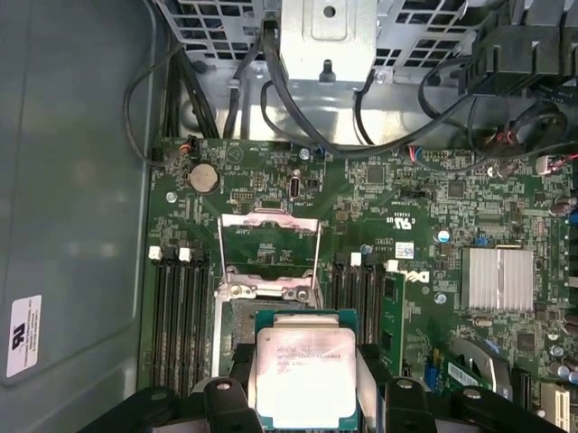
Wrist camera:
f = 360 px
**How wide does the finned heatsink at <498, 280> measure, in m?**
Just about 0.05 m.

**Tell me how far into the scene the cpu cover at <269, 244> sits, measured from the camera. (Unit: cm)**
It's about 26 cm away.

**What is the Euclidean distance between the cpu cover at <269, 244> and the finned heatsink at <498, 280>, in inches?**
I get 6 in.

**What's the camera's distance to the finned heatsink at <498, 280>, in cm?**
I'd say 24 cm.

